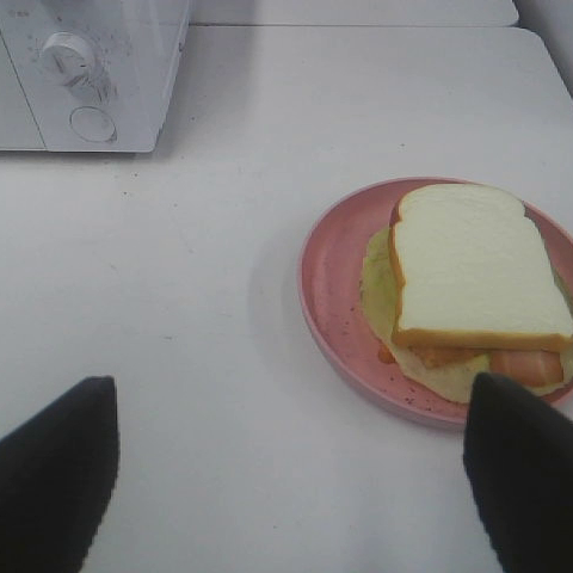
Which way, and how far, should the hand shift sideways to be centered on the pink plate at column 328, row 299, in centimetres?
Maybe 3.2 centimetres right.
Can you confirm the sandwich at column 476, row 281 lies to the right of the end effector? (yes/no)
Yes.
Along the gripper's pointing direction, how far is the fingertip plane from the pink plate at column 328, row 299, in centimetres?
28.7 centimetres in the pointing direction.
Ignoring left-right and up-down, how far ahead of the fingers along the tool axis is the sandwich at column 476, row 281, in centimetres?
25.0 centimetres in the pointing direction.
